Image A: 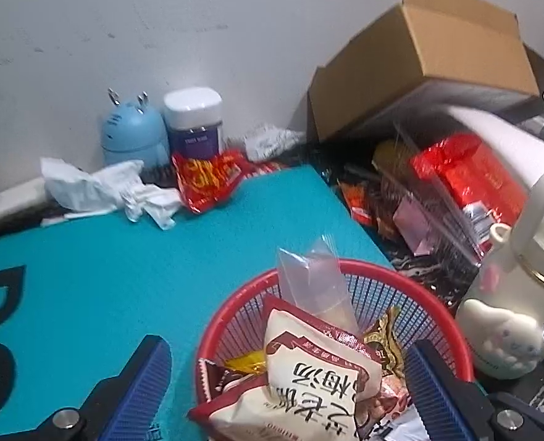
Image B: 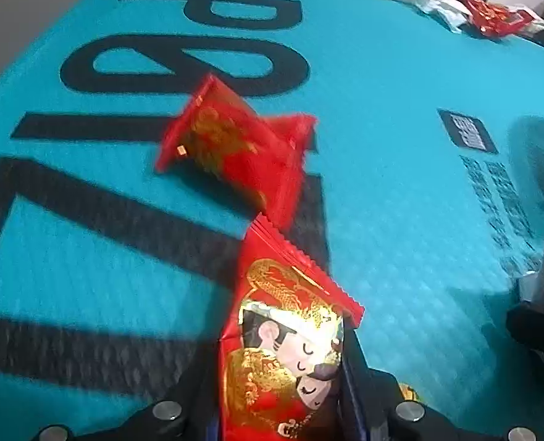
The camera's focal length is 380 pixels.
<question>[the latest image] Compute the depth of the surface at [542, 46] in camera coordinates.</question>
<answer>It's 0.401 meters away.</answer>
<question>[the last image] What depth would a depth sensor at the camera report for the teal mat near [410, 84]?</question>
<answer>0.250 meters from the camera.</answer>
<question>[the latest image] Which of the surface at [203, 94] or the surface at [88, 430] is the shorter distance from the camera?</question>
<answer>The closer one is the surface at [88, 430].</answer>
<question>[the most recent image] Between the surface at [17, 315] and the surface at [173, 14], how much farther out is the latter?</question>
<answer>0.161 meters behind.</answer>
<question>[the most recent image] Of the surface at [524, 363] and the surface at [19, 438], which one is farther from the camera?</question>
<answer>The surface at [524, 363], it's more distant.</answer>
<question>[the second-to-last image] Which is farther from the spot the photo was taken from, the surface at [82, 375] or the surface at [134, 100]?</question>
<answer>The surface at [134, 100], it's more distant.</answer>
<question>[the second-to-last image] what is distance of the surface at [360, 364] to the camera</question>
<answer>Close to 0.177 meters.</answer>
